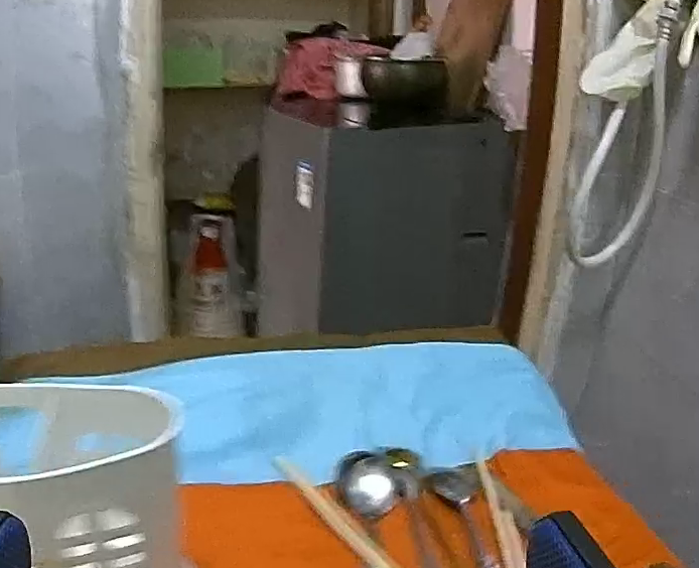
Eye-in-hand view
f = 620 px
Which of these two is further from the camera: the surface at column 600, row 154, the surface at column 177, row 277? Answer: the surface at column 177, row 277
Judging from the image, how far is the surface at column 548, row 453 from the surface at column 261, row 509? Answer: 24.4 cm
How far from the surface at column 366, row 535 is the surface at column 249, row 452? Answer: 11.2 cm
